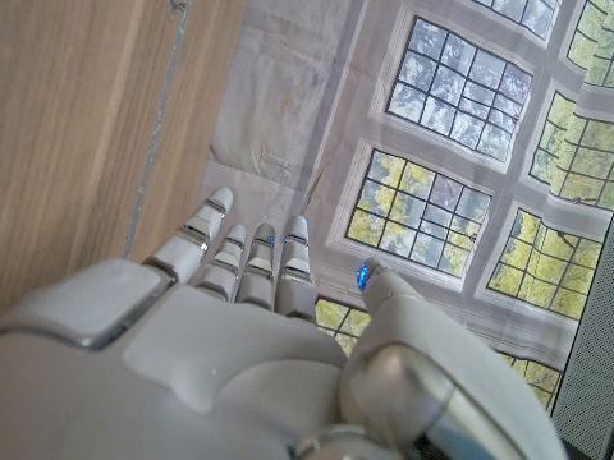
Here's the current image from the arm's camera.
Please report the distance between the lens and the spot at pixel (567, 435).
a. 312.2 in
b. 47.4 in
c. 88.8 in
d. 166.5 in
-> b
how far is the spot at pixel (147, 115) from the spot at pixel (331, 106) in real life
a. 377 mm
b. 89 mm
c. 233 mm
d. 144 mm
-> a
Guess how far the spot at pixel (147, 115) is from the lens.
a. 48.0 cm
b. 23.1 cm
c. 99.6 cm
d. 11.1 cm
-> b
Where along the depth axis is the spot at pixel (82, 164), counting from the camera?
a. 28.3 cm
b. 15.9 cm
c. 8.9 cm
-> b
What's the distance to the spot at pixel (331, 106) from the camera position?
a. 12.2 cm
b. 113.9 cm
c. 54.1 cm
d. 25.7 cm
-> c
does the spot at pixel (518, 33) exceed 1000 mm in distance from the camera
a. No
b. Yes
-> a
